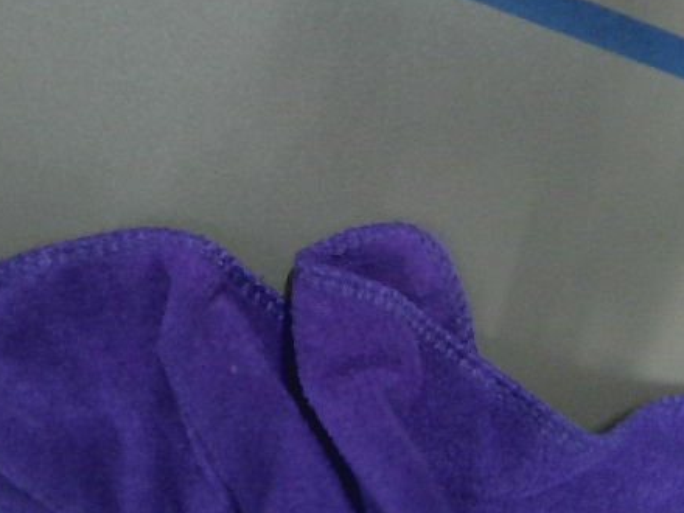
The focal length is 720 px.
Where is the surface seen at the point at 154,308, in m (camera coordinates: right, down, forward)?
(-0.045, 0.013, 0.173)

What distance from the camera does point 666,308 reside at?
203 millimetres

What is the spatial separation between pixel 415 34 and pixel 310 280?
6.9 centimetres

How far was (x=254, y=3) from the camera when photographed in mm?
174

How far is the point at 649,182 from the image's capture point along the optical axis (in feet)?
0.645

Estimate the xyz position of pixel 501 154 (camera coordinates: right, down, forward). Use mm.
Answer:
(42, -27, 189)

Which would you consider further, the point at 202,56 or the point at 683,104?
the point at 683,104

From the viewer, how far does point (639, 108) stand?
193 millimetres

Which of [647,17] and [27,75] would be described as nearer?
[27,75]

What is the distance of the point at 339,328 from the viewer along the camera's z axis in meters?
0.167

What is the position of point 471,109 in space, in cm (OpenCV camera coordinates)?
(3.4, -3.8, 18.6)

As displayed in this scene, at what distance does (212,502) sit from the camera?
17.3 centimetres

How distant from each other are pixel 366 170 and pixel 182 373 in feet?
0.223

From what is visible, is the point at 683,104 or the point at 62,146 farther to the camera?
the point at 683,104

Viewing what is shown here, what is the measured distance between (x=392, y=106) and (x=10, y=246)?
0.102 m

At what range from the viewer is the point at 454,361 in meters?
0.179

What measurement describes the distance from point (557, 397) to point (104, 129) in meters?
0.139

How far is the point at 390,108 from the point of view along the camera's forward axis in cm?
18.3

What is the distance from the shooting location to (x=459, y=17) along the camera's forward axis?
182mm

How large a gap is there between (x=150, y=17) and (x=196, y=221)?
5.2 centimetres

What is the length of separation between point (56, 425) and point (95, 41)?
9.2cm
